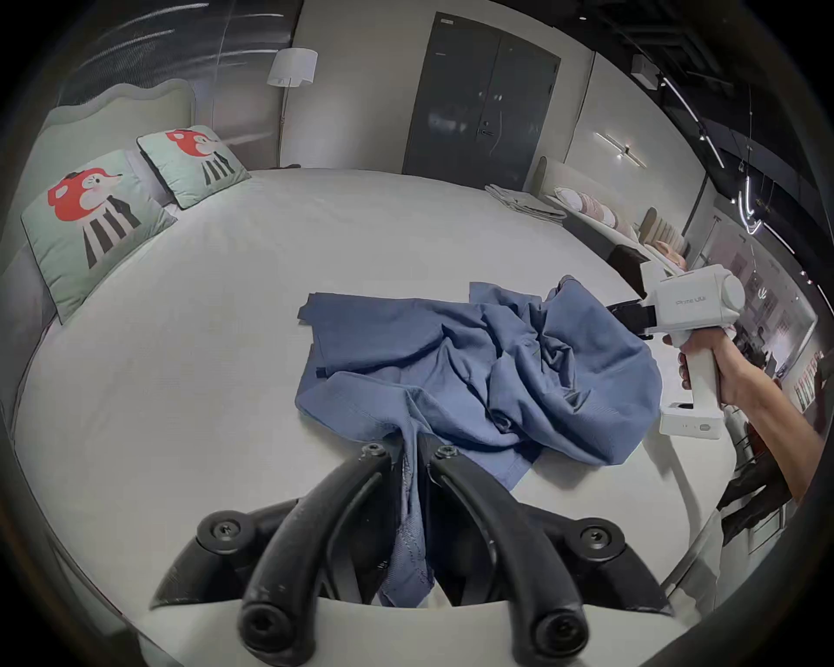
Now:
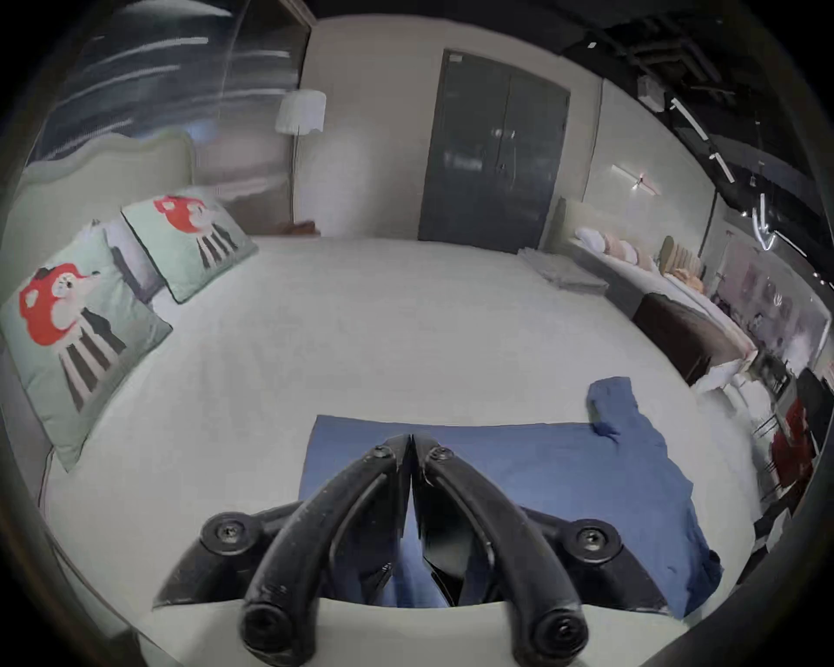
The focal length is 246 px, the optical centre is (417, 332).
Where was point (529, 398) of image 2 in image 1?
[463, 244]
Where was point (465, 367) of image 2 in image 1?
[412, 225]
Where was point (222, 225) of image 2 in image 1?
[222, 154]
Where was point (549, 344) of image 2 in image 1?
[492, 229]
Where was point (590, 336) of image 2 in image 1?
[536, 236]
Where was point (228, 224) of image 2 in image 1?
[227, 154]
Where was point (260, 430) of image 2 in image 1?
[248, 246]
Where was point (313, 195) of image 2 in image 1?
[299, 145]
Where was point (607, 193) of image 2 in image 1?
[590, 159]
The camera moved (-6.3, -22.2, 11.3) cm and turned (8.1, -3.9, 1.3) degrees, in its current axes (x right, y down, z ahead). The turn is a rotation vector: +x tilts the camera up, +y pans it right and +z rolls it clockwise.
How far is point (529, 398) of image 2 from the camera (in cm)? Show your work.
In image 1: (463, 244)
Lens distortion: too large to triangulate
Estimated depth ≈ 37.1 cm
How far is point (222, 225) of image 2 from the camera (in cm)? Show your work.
In image 1: (222, 154)
Lens distortion: too large to triangulate
Estimated depth ≈ 61.9 cm
